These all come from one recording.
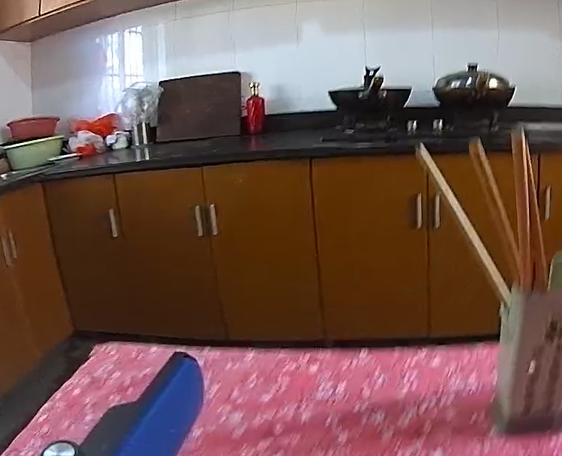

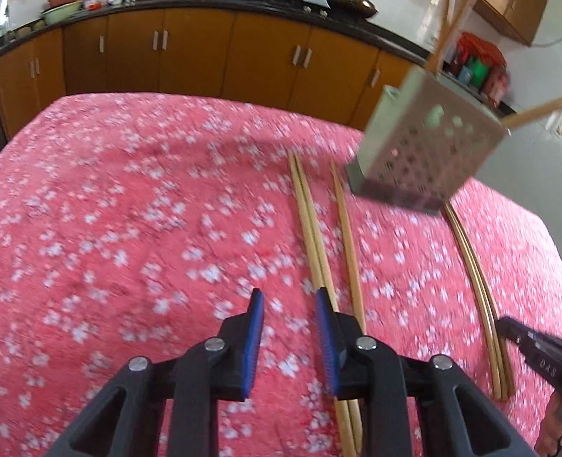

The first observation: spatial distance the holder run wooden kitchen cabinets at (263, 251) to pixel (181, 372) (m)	1.5
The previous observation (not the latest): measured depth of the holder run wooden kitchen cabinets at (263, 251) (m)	1.6
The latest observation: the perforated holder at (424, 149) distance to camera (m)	0.2
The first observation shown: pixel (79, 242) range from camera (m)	1.8
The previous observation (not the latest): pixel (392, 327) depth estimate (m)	1.6
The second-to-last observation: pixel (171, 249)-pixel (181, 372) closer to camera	pixel (181, 372)
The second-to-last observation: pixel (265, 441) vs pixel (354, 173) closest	pixel (265, 441)
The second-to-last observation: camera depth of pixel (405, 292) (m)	1.5
